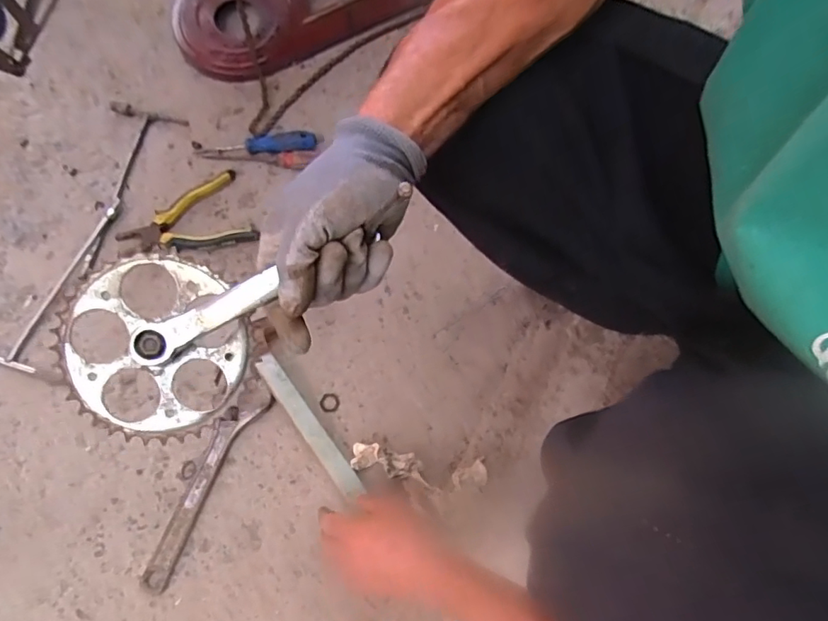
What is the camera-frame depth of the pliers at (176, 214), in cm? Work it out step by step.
Edges: (116, 239), (258, 233)
Physical span parallel to the image plane ≈ 20.2 cm
Span in the image = sqrt((258 - 116)^2 + (239 - 233)^2) = 142 px
Focal length ≈ 520 px
Depth = focal length * physical span / span in the image = 520 * 20.2 / 142 = 74.0 cm
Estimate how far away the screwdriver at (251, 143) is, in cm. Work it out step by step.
Edges: (196, 150), (319, 139)
Physical span parallel to the image plane ≈ 18.3 cm
Span in the image = sqrt((319 - 196)^2 + (150 - 139)^2) = 123 px
Depth = focal length * physical span / span in the image = 520 * 18.3 / 123 = 77.4 cm
